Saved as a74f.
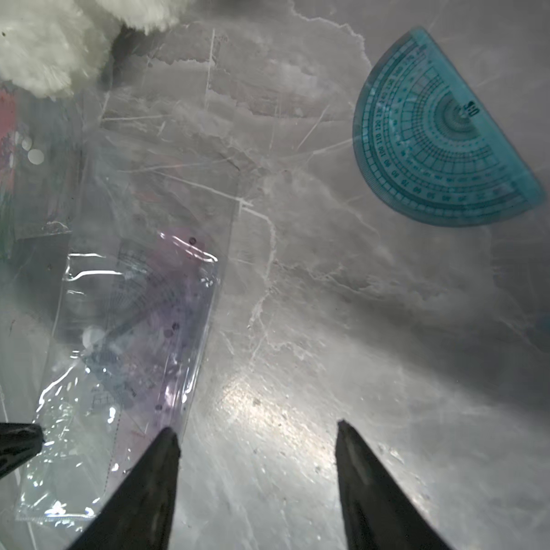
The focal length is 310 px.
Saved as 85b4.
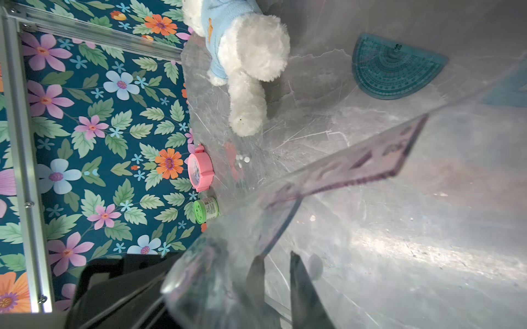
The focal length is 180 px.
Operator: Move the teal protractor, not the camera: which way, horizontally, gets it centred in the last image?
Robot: left
